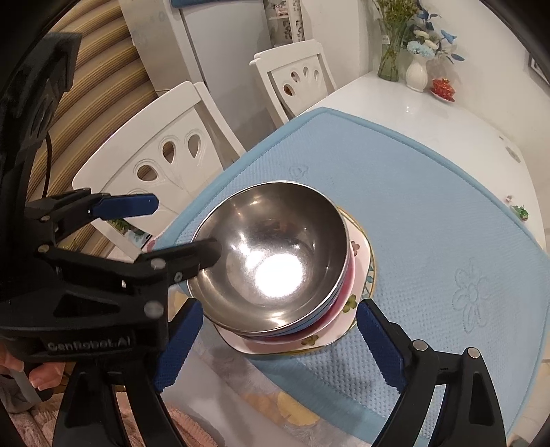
**Question:** I want to know how far the plate @ [361, 254] is from the camera. I need it in cm.
**Answer:** 17.9 centimeters

**Question:** Calculate the distance from the plate @ [361, 254] to the surface at [166, 83]. I need it in cm.
**Answer:** 104.6 centimeters

**Question:** Kindly provide the distance between the surface at [282, 67] and the surface at [352, 152]. I need it in cm.
**Answer:** 31.8 centimeters

**Question:** Does the surface at [364, 184] fall at a range of less than 50 centimeters from the camera? Return a boolean.
**Answer:** true

**Question:** Can you tell me whether the surface at [166, 83] or the surface at [409, 120] is closer to the camera?
**Answer:** the surface at [409, 120]

**Question:** Give the depth of the surface at [282, 67] relative to the camera. I need it in cm.
**Answer:** 39.5 centimeters

**Question:** At what distance from the camera does the surface at [254, 136] appear? I need it in cm.
**Answer:** 98.1 centimeters

**Question:** Work out how far the surface at [352, 152] is from the camera's viewpoint. I need it in cm.
**Answer:** 30.4 centimeters

